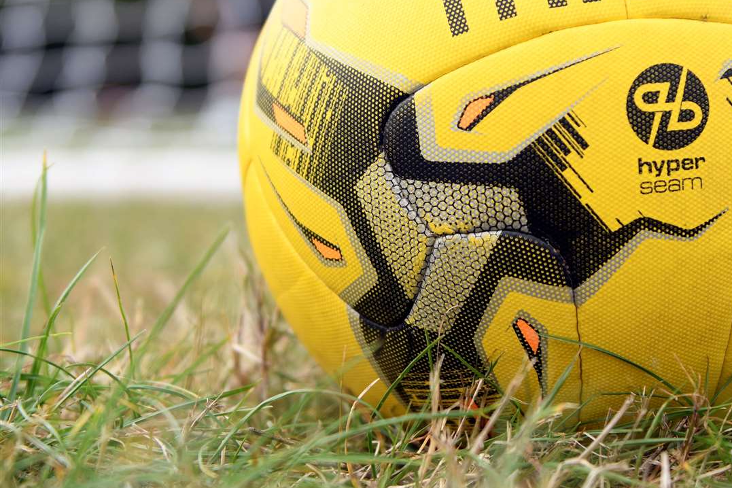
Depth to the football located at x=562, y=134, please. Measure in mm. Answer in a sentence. The camera is separated from the football located at x=562, y=134 by 462 mm.
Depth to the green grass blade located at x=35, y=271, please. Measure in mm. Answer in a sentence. The camera is separated from the green grass blade located at x=35, y=271 by 491 mm.
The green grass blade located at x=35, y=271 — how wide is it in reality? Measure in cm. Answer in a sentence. Width-wise, the green grass blade located at x=35, y=271 comes in at 0.3 cm.
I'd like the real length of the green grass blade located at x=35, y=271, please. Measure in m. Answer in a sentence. Lengthwise, the green grass blade located at x=35, y=271 comes in at around 0.090 m.
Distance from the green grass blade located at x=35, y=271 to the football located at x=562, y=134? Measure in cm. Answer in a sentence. The green grass blade located at x=35, y=271 lies at a distance from the football located at x=562, y=134 of about 19.0 cm.
